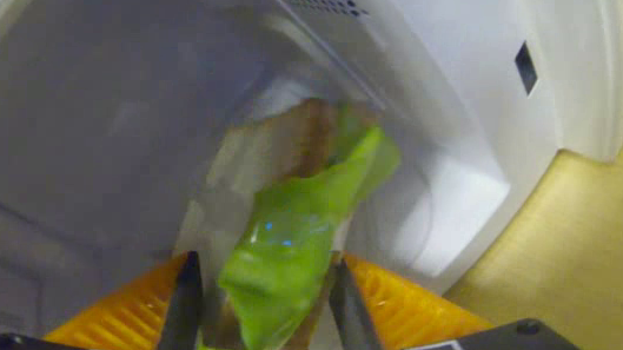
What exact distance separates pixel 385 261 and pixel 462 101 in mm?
102

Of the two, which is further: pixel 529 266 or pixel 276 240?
pixel 529 266

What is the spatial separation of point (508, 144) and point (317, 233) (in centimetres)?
8.6

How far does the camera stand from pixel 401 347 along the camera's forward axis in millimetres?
88

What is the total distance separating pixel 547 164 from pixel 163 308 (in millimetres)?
184

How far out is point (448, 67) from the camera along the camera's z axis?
97 millimetres

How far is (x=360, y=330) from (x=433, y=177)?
10.6cm

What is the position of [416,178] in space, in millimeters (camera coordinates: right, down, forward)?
(54, 4, 188)

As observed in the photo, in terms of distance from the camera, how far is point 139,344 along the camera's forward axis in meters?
0.081

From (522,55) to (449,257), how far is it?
0.102 meters

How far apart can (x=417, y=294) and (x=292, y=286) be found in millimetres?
41

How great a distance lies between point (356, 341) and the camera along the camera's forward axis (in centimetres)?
10.2

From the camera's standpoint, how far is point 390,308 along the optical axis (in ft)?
0.355

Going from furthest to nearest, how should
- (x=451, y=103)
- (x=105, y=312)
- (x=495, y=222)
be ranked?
1. (x=495, y=222)
2. (x=451, y=103)
3. (x=105, y=312)

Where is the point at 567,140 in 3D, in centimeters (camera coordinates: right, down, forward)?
(12.9, -1.0, 15.7)

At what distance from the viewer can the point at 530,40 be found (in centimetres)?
10.6

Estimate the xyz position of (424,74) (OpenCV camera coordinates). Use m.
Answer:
(0.036, -0.033, 0.109)

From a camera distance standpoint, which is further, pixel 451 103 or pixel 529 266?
pixel 529 266

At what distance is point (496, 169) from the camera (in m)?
0.148

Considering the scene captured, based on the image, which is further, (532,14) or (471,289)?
(471,289)

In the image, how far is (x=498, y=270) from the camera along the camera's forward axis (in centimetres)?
18.0

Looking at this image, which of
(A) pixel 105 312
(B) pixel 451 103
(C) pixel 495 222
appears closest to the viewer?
(A) pixel 105 312

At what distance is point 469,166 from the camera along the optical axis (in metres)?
0.169
